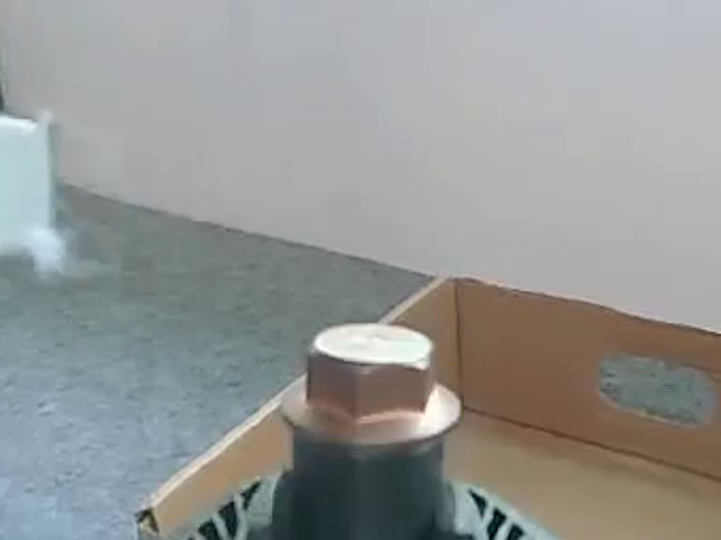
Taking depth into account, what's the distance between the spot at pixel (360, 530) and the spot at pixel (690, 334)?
It comes to 253 mm.
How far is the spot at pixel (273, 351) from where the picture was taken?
Close to 518 mm.
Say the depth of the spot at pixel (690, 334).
337 mm or so.
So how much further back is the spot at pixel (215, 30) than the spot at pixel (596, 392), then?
About 214 mm further away.
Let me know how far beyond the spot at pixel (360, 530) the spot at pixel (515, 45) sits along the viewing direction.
Around 355 mm deeper.
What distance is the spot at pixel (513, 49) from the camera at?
Around 470 mm.
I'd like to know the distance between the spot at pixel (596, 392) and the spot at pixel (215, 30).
Looks like 335 mm.
